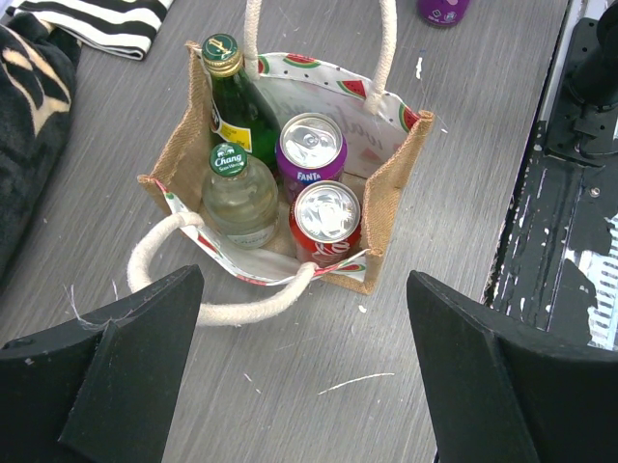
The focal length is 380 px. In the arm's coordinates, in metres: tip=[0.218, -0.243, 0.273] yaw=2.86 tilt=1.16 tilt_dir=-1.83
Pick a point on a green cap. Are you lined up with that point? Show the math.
Green cap: pixel (228, 156)
Going straight down, the gripper lands at: (317, 315)
Error right in the picture ≈ -0.058 m
Error up in the picture ≈ 0.097 m
Picture right, in the arm's axes = (cos(yaw), sin(yaw)) = (cos(2.86), sin(2.86)) = (-0.961, 0.278)
Picture up, in the arm's axes = (-sin(yaw), cos(yaw)) = (-0.278, -0.961)
Move = error right · picture right + error up · picture up = -0.058 · (-0.961, 0.278) + 0.097 · (-0.278, -0.961) = (0.029, -0.109) m
Target = tip + move = (0.218, -0.243) + (0.029, -0.109) = (0.247, -0.352) m
Distance to move = √(0.029² + (-0.109)²) = 0.113 m
Lined up (within 0.02 m)? 0.113 ≥ 0.02, so no
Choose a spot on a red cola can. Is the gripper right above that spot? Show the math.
Red cola can: pixel (324, 212)
Going straight down, the gripper lands at: (317, 315)
Error right in the picture ≈ 0.009 m
Error up in the picture ≈ 0.074 m
Picture right, in the arm's axes = (cos(yaw), sin(yaw)) = (cos(2.86), sin(2.86)) = (-0.961, 0.278)
Picture up, in the arm's axes = (-sin(yaw), cos(yaw)) = (-0.278, -0.961)
Move = error right · picture right + error up · picture up = 0.009 · (-0.961, 0.278) + 0.074 · (-0.278, -0.961) = (-0.029, -0.069) m
Target = tip + move = (0.218, -0.243) + (-0.029, -0.069) = (0.189, -0.312) m
Distance to move = √((-0.029)² + (-0.069)²) = 0.075 m
Lined up (within 0.02 m)? 0.075 ≥ 0.02, so no
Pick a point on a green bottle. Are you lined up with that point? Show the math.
Green bottle: pixel (243, 120)
Going straight down, the gripper lands at: (317, 315)
Error right in the picture ≈ -0.059 m
Error up in the picture ≈ 0.151 m
Picture right, in the arm's axes = (cos(yaw), sin(yaw)) = (cos(2.86), sin(2.86)) = (-0.961, 0.278)
Picture up, in the arm's axes = (-sin(yaw), cos(yaw)) = (-0.278, -0.961)
Move = error right · picture right + error up · picture up = -0.059 · (-0.961, 0.278) + 0.151 · (-0.278, -0.961) = (0.015, -0.162) m
Target = tip + move = (0.218, -0.243) + (0.015, -0.162) = (0.233, -0.405) m
Distance to move = √(0.015² + (-0.162)²) = 0.163 m
Lined up (within 0.02 m)? 0.163 ≥ 0.02, so no
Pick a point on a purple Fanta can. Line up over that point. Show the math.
Purple Fanta can: pixel (312, 147)
Going straight down, the gripper lands at: (317, 315)
Error right in the picture ≈ -0.002 m
Error up in the picture ≈ 0.134 m
Picture right, in the arm's axes = (cos(yaw), sin(yaw)) = (cos(2.86), sin(2.86)) = (-0.961, 0.278)
Picture up, in the arm's axes = (-sin(yaw), cos(yaw)) = (-0.278, -0.961)
Move = error right · picture right + error up · picture up = -0.002 · (-0.961, 0.278) + 0.134 · (-0.278, -0.961) = (-0.035, -0.129) m
Target = tip + move = (0.218, -0.243) + (-0.035, -0.129) = (0.183, -0.372) m
Distance to move = √((-0.035)² + (-0.129)²) = 0.134 m
Already lined up (within 0.02 m)? 0.134 ≥ 0.02, so no
